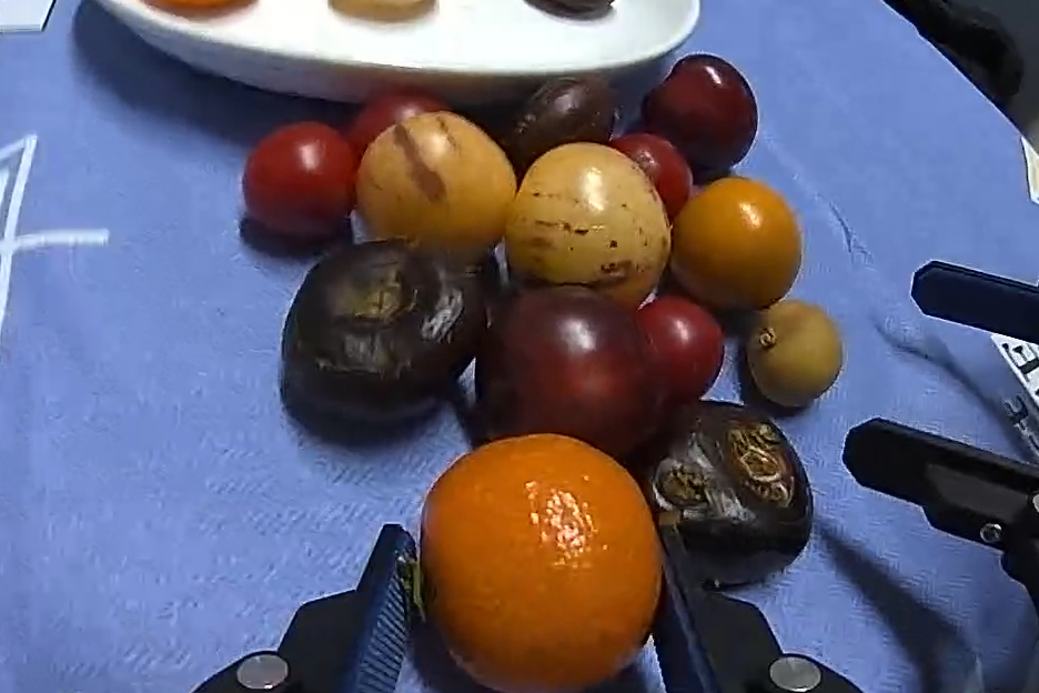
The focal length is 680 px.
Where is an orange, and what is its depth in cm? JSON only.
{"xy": [543, 564], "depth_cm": 9.7}
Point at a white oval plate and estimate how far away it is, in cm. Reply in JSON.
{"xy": [482, 42], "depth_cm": 23.6}
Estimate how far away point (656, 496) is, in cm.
13.3
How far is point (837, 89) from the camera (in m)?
0.324
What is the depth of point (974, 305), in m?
0.185
